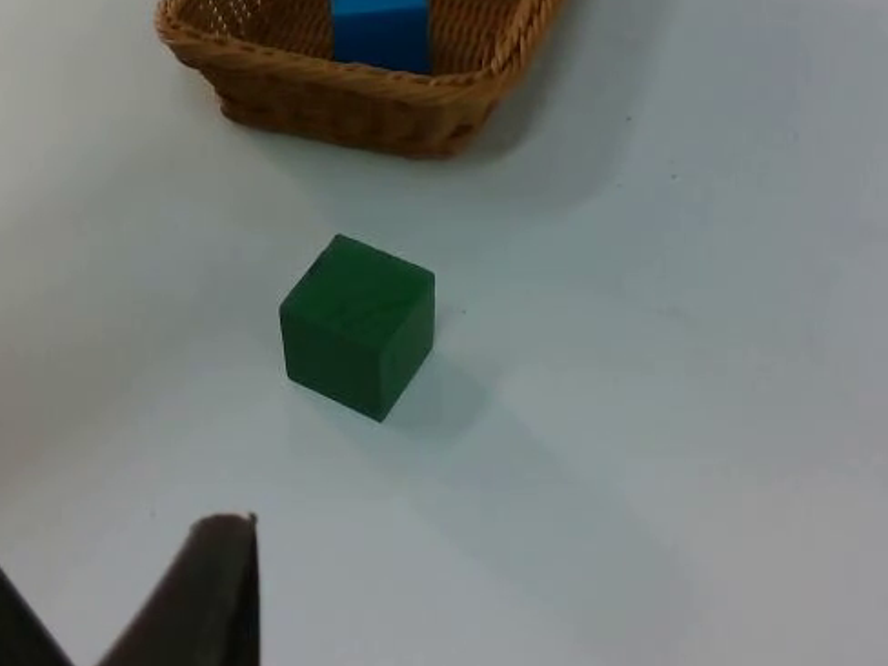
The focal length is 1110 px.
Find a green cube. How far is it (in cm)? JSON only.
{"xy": [361, 310], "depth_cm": 45.5}
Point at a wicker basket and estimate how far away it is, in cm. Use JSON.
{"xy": [242, 15], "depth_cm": 63.3}
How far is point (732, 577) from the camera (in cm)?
41.9
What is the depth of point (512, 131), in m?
0.59
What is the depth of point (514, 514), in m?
0.44
